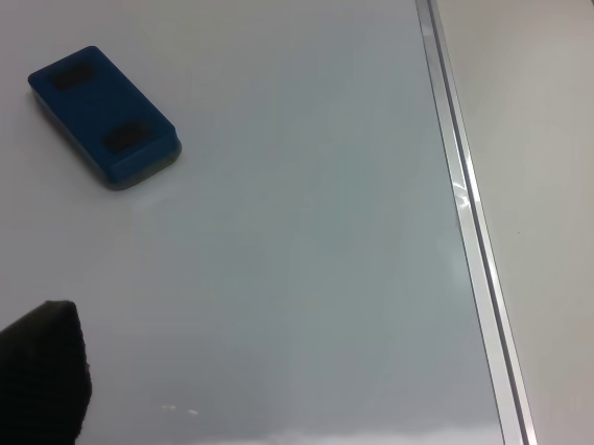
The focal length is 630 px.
Would the eraser at (102,116) make it through a 100 mm-wide passage? (yes/no) -> yes
Report the depth value at the table at (564,153). Give it in millimetres. -> From the viewpoint of this photo, the table at (564,153) is 465 mm away.
Depth of the eraser at (102,116) from the viewer (millimetres)? -> The distance between the lens and the eraser at (102,116) is 426 mm.
